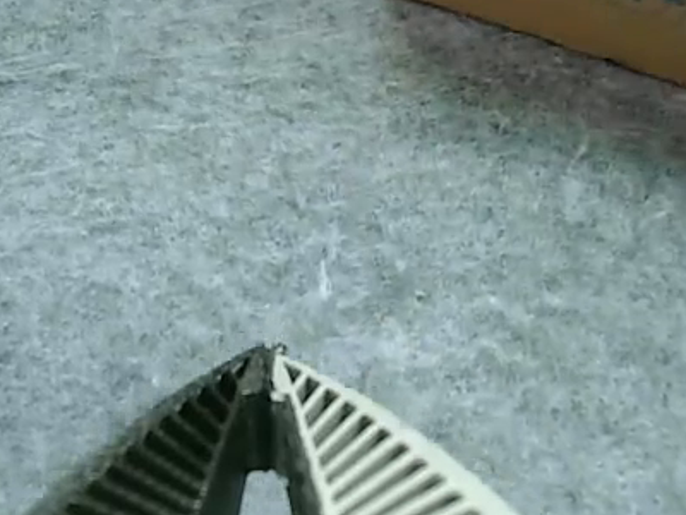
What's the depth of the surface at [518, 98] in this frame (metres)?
0.209
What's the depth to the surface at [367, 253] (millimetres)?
185
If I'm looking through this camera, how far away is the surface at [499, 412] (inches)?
6.8
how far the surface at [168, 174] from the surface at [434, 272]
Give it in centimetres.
6.9
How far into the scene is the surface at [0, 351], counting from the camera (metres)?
0.166
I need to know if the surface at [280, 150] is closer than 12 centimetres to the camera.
no
